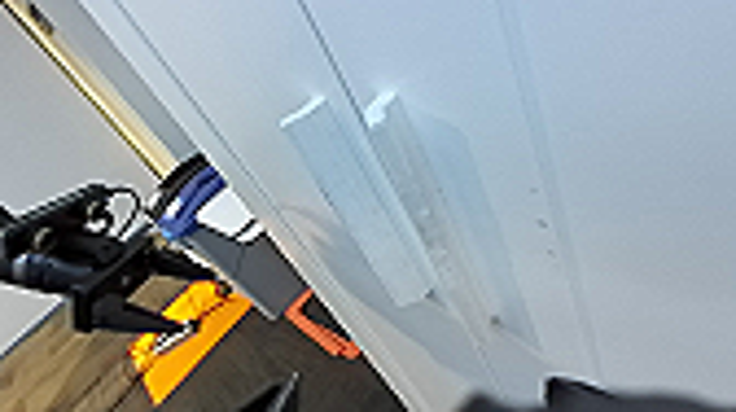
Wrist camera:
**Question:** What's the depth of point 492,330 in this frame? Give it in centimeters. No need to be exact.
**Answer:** Roughly 32 centimeters.

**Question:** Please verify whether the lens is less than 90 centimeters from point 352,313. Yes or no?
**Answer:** Yes.

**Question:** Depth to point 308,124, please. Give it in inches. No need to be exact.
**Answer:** It's roughly 10 inches from the lens.

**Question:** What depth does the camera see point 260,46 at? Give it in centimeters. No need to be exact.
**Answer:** Approximately 27 centimeters.

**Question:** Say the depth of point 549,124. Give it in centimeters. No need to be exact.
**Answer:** Approximately 16 centimeters.

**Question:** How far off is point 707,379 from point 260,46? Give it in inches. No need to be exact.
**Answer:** It comes to 13 inches.

